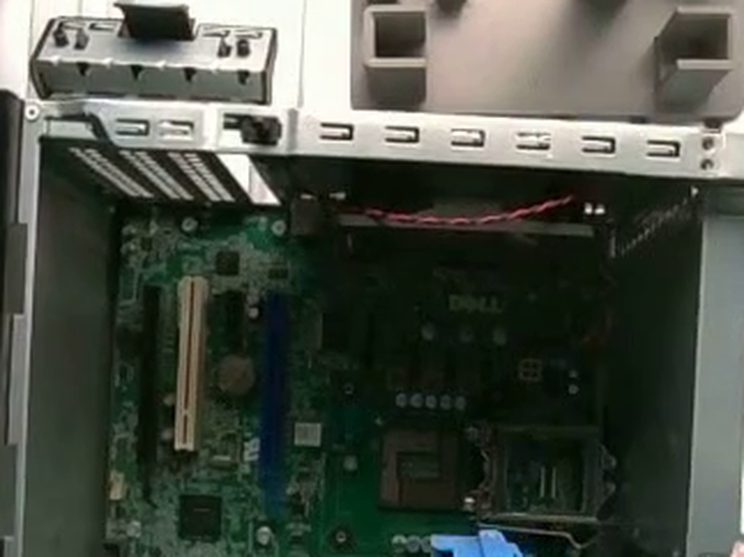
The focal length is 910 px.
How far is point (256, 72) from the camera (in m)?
0.341
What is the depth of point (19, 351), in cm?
30.8
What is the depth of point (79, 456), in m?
0.432
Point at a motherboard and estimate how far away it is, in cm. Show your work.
Position in the image: (337, 394)
Edge pixels: (111, 443), (608, 465)
Apparent span = sqrt((608 - 111)^2 + (465 - 443)^2) = 497 px
Actual span: about 24.8 cm
Distance from the camera = focal length * actual span / apparent span = 910 * 24.8 / 497 = 45.4 cm
